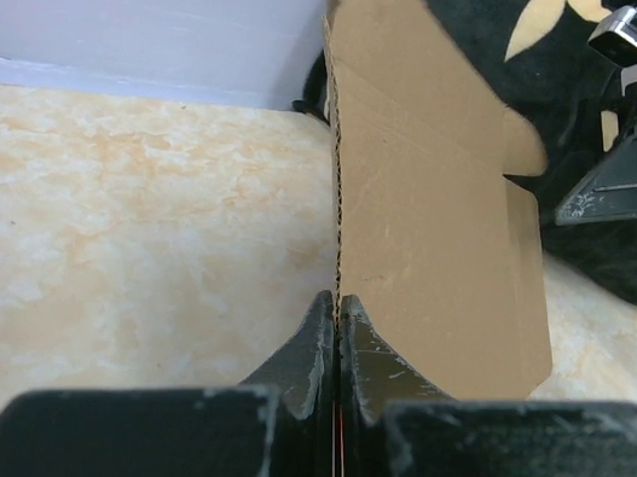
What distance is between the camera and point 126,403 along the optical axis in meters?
0.034

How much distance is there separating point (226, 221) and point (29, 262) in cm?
16.5

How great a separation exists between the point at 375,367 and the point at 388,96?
6.20 inches

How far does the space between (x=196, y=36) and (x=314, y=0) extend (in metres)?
0.152

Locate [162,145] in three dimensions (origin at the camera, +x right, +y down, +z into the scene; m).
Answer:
(-0.161, -0.096, 0.496)

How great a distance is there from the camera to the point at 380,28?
208 millimetres

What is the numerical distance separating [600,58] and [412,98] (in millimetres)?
390

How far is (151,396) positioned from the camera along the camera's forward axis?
34 mm

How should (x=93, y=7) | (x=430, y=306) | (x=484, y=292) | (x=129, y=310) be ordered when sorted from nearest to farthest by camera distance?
(x=430, y=306) < (x=484, y=292) < (x=129, y=310) < (x=93, y=7)

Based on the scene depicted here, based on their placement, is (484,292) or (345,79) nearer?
(345,79)

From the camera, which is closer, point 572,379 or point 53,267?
point 53,267

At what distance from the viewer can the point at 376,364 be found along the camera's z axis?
3.57 inches

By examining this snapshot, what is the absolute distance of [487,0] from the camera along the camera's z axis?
1.630 feet

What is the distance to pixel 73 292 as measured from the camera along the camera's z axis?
34.1 centimetres

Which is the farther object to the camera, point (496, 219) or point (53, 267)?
point (53, 267)

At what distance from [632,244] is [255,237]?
46.4cm

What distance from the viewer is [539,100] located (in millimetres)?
507

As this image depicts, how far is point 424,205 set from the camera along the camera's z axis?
0.239 m

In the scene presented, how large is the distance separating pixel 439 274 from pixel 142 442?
0.230 m

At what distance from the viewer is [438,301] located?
0.246 m

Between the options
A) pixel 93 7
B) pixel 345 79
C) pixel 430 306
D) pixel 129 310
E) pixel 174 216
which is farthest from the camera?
pixel 93 7

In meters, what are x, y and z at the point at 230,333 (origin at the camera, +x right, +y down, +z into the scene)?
(-0.068, 0.074, 0.366)

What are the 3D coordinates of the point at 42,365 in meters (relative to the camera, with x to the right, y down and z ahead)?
(-0.171, 0.079, 0.298)
